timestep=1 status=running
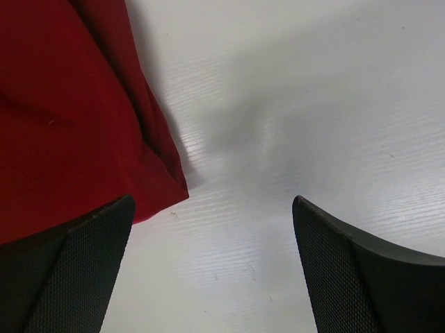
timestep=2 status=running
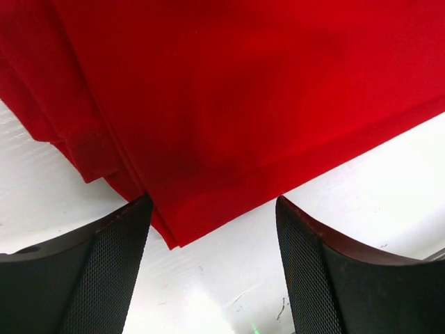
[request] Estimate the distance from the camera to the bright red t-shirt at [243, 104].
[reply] It's about 14.0 cm away.
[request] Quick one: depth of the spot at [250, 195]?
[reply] Approximately 17.3 cm.
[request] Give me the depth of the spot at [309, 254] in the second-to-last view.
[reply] Depth: 11.6 cm.
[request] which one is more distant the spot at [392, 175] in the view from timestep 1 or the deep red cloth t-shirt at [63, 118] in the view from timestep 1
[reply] The spot at [392, 175] in the view from timestep 1, it's more distant.
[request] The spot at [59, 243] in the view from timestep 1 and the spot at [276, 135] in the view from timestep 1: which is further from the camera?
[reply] The spot at [276, 135] in the view from timestep 1 is deeper.
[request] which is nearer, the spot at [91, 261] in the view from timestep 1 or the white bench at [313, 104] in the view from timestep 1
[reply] Closer: the spot at [91, 261] in the view from timestep 1
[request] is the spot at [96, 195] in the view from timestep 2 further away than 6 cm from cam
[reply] yes
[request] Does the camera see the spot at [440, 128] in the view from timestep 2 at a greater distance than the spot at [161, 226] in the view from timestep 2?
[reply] yes
